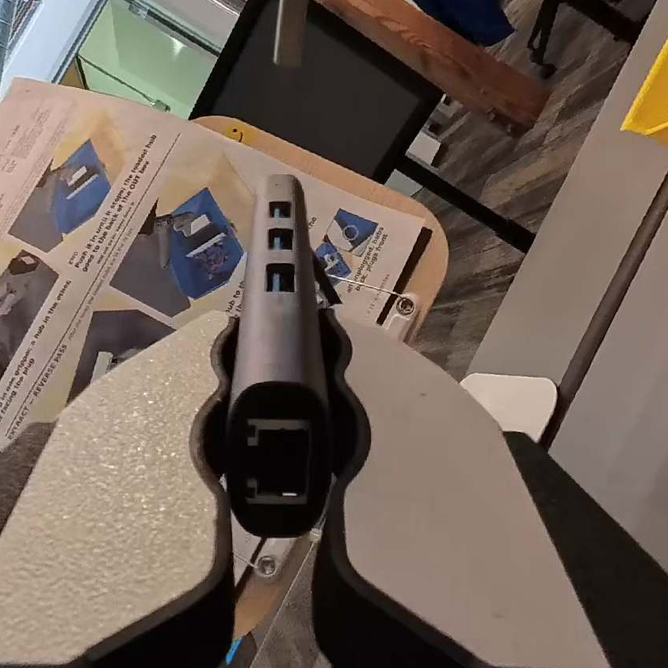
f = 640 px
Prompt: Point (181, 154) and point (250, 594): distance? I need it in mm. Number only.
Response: 319

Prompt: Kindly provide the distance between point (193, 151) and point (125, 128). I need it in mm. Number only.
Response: 66

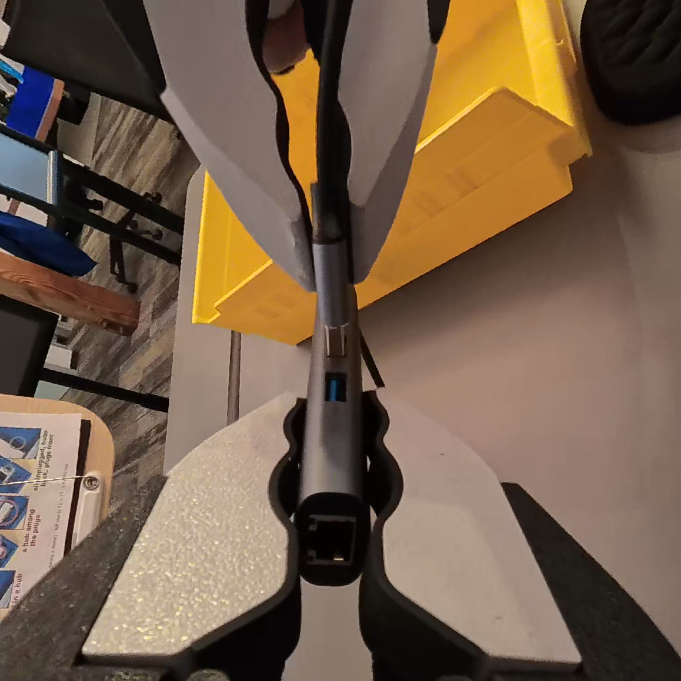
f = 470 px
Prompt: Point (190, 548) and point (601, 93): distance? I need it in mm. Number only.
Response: 334

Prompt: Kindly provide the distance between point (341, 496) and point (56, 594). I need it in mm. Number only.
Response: 48

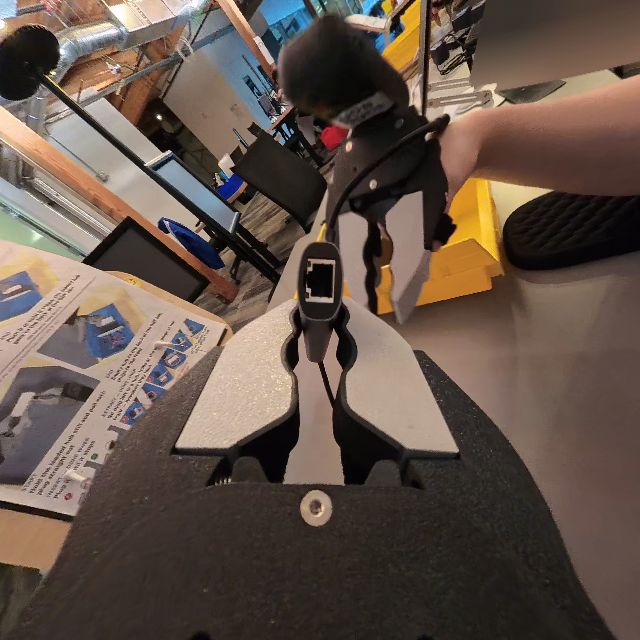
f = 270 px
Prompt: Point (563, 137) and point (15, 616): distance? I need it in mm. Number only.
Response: 4325

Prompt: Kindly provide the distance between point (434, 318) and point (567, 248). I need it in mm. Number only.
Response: 161

